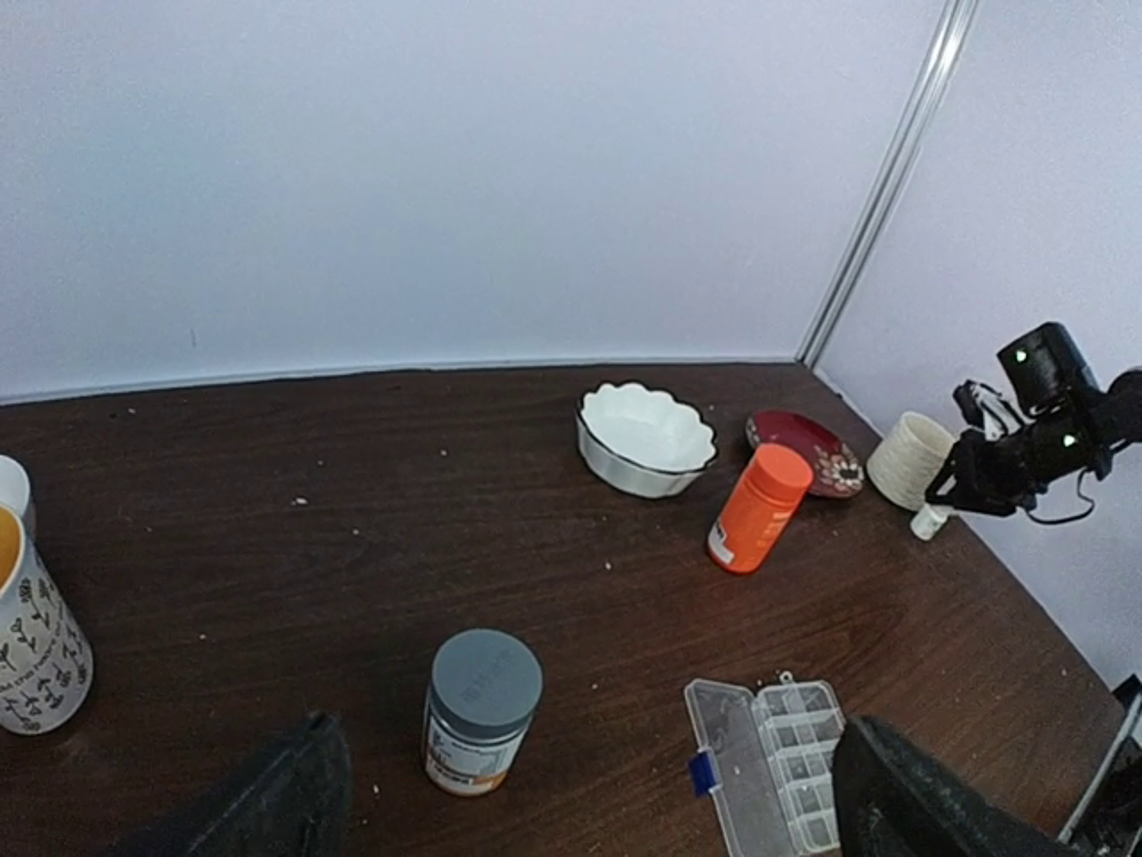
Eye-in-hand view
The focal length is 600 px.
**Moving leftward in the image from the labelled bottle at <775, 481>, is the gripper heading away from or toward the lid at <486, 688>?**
Toward

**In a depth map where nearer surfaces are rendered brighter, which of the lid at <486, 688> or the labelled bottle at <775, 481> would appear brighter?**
The lid

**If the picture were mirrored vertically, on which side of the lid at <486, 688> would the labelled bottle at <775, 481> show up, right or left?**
Right

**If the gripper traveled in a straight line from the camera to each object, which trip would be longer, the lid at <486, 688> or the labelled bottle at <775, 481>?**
The labelled bottle

